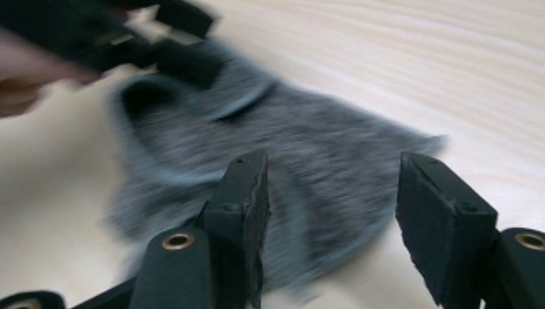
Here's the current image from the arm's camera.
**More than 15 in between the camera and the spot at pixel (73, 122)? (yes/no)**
No.

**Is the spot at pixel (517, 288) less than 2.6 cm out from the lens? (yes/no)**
No.

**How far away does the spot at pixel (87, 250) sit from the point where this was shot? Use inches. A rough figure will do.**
~9 in.

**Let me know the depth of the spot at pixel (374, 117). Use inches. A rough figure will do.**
~9 in.

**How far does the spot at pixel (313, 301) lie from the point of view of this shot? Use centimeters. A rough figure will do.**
~18 cm.

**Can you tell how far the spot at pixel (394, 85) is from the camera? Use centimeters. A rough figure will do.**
~23 cm.

